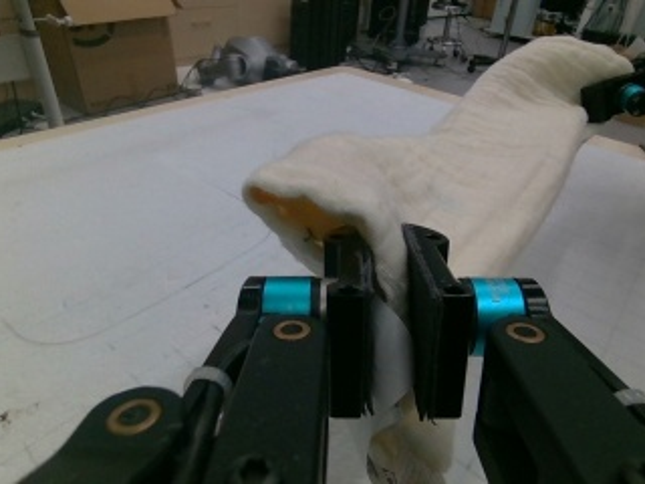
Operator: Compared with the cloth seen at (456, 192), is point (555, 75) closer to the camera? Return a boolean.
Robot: False
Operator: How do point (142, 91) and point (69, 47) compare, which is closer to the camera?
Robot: Point (69, 47).
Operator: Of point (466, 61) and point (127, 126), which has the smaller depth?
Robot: Point (127, 126).
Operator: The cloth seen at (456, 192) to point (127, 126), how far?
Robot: About 32.4 cm.
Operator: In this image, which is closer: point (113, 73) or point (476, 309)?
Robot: Point (476, 309).
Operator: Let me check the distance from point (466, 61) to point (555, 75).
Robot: About 381.5 cm.
